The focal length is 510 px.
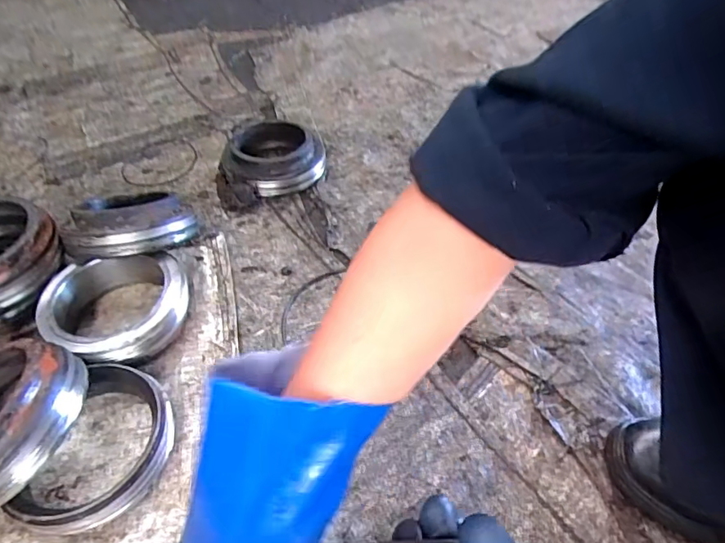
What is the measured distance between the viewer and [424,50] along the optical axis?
1102 mm

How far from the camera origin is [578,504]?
0.462 m

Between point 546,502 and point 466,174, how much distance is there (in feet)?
1.182

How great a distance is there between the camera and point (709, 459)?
0.327 meters

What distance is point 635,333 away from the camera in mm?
582

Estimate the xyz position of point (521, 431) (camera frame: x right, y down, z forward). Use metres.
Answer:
(0.160, 0.161, 0.512)

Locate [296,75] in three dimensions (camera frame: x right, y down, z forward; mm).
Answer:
(-135, -402, 1048)

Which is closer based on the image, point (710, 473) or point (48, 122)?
point (710, 473)

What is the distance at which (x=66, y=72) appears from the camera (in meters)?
1.074

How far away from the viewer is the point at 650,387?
1.769 ft

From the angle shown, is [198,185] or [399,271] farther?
[198,185]

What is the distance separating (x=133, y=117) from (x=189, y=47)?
319mm

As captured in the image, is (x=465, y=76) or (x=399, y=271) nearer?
(x=399, y=271)

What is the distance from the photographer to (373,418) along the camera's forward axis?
0.947 ft

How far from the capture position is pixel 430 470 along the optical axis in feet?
1.587

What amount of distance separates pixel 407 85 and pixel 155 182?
0.517 m

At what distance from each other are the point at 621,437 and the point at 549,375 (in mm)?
93

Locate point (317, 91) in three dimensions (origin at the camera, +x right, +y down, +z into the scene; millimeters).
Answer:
(-87, -352, 1000)

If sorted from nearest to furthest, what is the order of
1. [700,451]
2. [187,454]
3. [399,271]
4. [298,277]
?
[399,271], [700,451], [187,454], [298,277]

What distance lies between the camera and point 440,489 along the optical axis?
473 mm

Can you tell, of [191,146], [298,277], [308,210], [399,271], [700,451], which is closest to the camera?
[399,271]

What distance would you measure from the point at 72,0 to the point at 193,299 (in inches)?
48.05

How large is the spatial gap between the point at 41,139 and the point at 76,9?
0.655 meters
